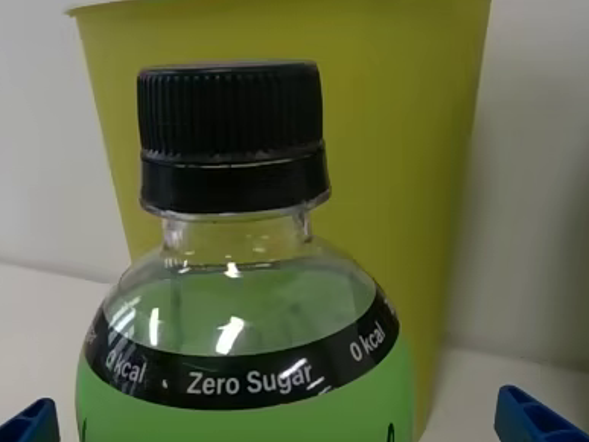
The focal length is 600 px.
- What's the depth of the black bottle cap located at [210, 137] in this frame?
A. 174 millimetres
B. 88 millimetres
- B
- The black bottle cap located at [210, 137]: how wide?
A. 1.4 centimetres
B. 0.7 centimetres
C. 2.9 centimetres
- C
